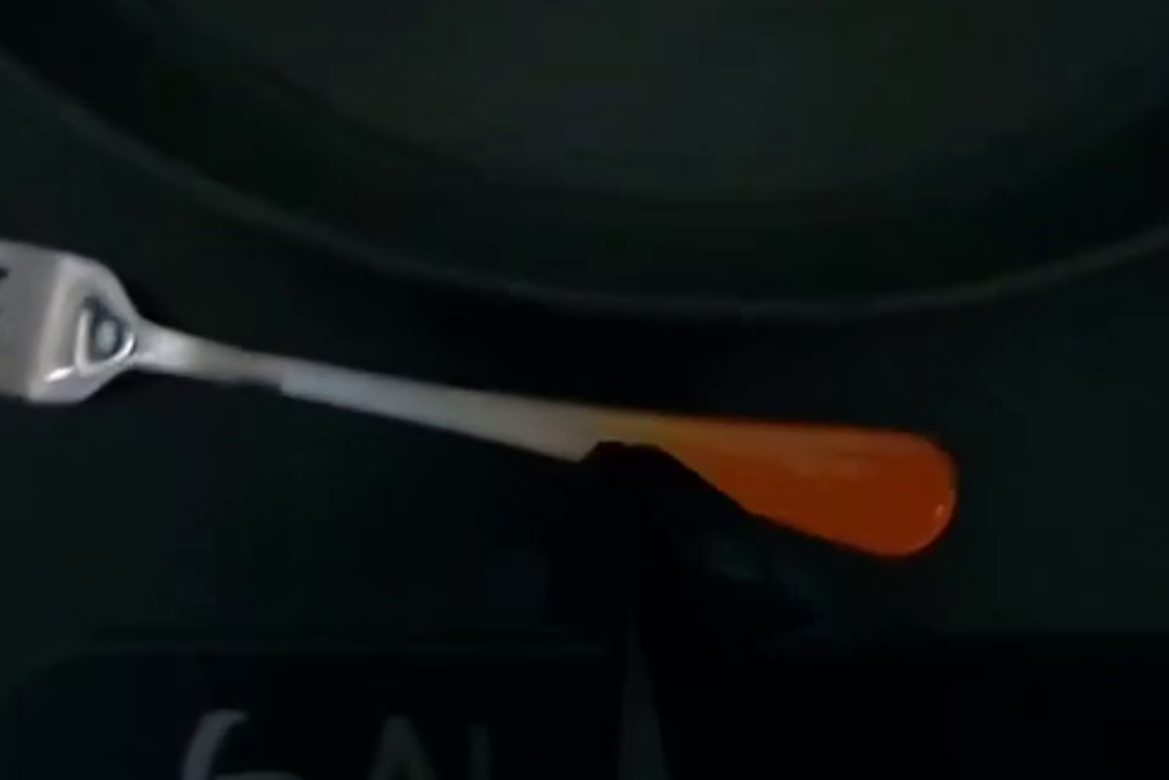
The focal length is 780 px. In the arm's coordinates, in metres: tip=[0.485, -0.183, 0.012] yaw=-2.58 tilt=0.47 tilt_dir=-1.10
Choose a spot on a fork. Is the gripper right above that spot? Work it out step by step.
Fork: pixel (397, 397)
Where the gripper would land: (635, 487)
Gap right in the picture ≈ -0.035 m
Gap up in the picture ≈ 0.014 m
Picture right, in the arm's axes = (cos(yaw), sin(yaw)) = (cos(-2.58), sin(-2.58)) = (-0.846, -0.533)
Picture up, in the arm's axes = (-sin(yaw), cos(yaw)) = (0.533, -0.846)
Move = gap right × picture right + gap up × picture up = -0.035 × (-0.846, -0.533) + 0.014 × (0.533, -0.846) = (0.037, 0.007) m
New position = tip + move = (0.485, -0.183) + (0.037, 0.007) = (0.522, -0.176) m
Distance to move = √(0.037² + 0.007²) = 0.038 m
Lined up (within 0.02 m)? 0.038 ≥ 0.02, so no
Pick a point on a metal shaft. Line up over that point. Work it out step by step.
Metal shaft: pixel (515, 418)
Where the gripper would land: (635, 487)
Gap right in the picture ≈ -0.017 m
Gap up in the picture ≈ 0.010 m
Picture right, in the arm's axes = (cos(yaw), sin(yaw)) = (cos(-2.58), sin(-2.58)) = (-0.846, -0.533)
Picture up, in the arm's axes = (-sin(yaw), cos(yaw)) = (0.533, -0.846)
Move = gap right × picture right + gap up × picture up = -0.017 × (-0.846, -0.533) + 0.010 × (0.533, -0.846) = (0.020, 0.001) m
New position = tip + move = (0.485, -0.183) + (0.020, 0.001) = (0.505, -0.182) m
Distance to move = √(0.020² + 0.001²) = 0.02002 m
Lined up to begin with (within 0.02 m)? 0.02002 ≥ 0.02, so no
